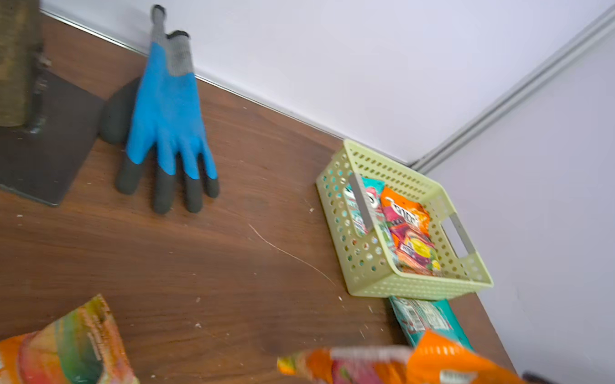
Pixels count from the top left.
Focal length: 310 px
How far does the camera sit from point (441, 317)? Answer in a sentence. I'd estimate 49.8 cm.
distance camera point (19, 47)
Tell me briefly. Roughly 21.0 cm.
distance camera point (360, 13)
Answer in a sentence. It's about 52.0 cm away.
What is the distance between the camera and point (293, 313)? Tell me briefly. Close to 33.8 cm.
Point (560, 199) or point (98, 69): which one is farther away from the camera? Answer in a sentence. Point (560, 199) is the farther one.
